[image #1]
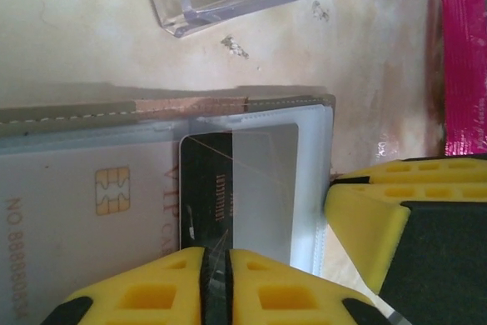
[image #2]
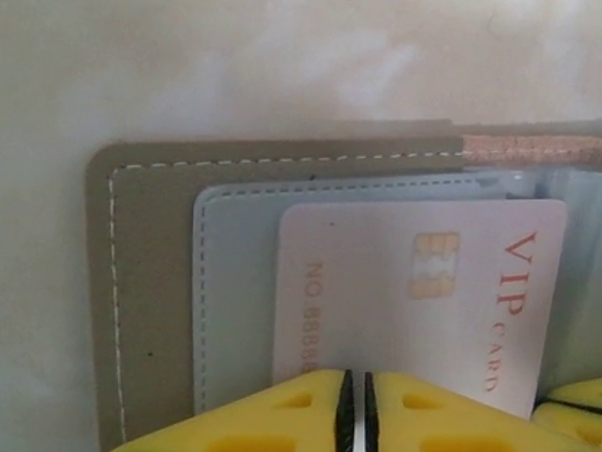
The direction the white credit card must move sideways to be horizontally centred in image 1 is right.
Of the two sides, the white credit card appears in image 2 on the right.
